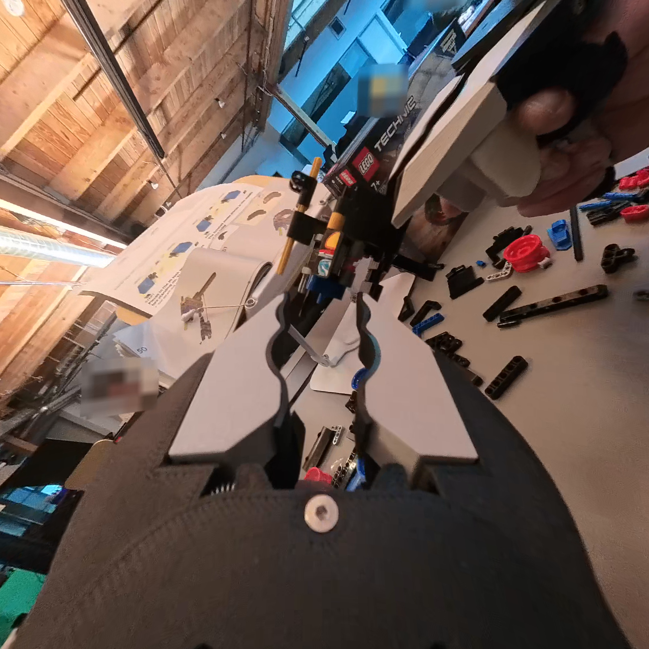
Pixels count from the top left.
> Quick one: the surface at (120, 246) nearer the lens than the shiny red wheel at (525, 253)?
Nope
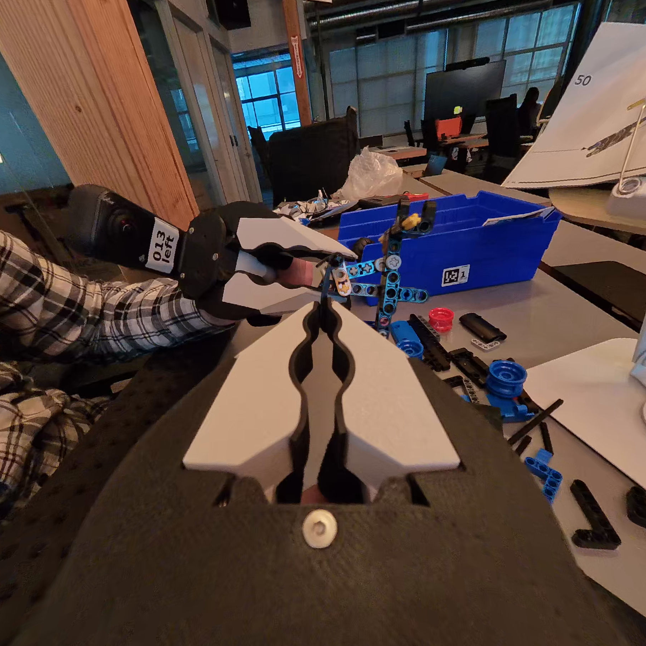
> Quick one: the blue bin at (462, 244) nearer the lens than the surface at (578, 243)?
Yep
